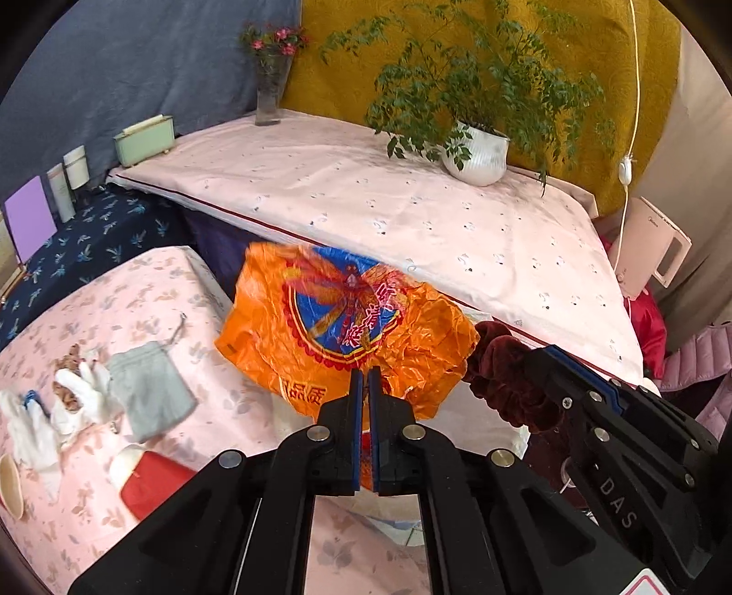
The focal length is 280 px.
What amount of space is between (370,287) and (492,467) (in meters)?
0.10

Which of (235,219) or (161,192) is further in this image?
(161,192)

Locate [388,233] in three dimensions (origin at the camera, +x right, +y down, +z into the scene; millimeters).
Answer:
(28, -100, 375)

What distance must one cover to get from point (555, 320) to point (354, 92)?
0.94m

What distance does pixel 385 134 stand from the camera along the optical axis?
0.81 m

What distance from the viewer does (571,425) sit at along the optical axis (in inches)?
3.30

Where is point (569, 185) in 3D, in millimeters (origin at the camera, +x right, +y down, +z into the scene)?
(605, -365, 633)

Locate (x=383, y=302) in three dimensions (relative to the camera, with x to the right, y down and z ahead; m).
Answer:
(0.007, -0.002, 0.134)

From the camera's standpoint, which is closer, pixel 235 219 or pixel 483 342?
pixel 483 342

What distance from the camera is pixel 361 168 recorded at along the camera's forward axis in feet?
1.80

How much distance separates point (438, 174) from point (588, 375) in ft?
1.99

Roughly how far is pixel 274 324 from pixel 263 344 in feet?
0.04

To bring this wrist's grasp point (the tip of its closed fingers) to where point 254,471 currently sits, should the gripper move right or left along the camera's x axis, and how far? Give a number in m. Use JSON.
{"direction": "left", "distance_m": 0.032}

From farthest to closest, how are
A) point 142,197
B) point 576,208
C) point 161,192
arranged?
point 576,208, point 142,197, point 161,192

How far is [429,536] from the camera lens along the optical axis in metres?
0.05

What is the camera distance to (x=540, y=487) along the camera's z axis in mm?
52

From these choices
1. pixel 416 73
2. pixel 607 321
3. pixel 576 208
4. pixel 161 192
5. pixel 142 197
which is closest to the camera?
pixel 607 321

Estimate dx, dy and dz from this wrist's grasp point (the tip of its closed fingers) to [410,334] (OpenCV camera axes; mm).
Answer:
(20, -22, 3)

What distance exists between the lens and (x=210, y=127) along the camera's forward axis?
75.5cm

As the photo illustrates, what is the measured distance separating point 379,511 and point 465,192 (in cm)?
57.9

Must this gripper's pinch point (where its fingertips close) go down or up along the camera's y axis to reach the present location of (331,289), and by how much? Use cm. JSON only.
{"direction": "up", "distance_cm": 4.4}

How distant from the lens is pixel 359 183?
19.29 inches

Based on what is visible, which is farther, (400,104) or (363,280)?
(400,104)

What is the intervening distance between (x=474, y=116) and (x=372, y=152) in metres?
0.28

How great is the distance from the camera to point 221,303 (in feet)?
1.33

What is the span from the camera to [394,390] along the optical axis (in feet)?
0.43

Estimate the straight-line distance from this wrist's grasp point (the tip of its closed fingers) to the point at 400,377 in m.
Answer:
0.02
